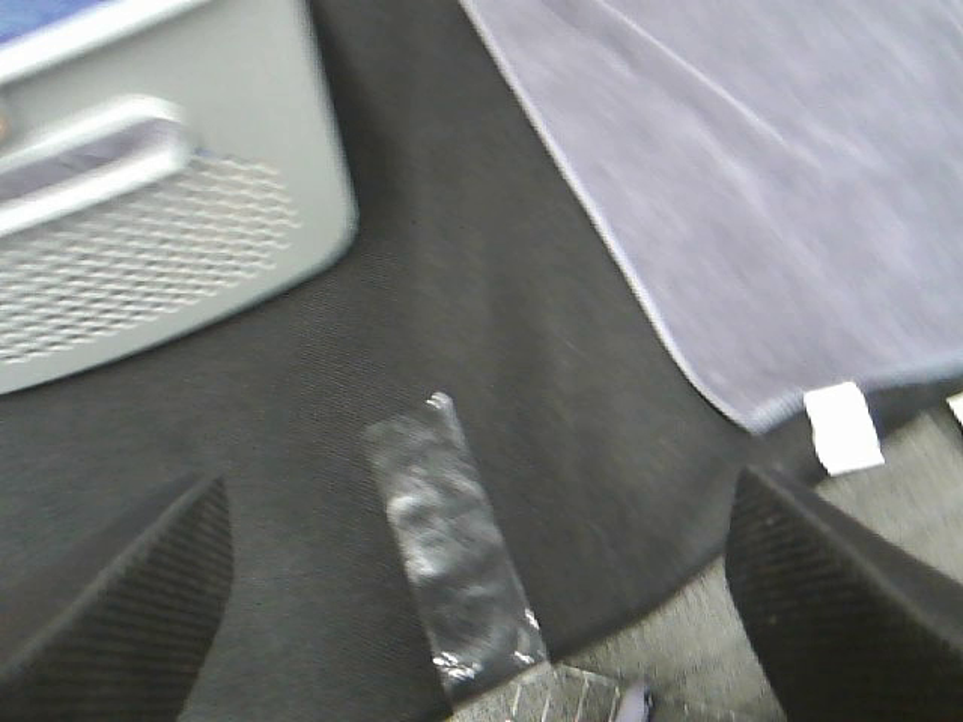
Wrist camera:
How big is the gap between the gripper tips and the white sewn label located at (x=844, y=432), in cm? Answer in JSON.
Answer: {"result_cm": 28.7}
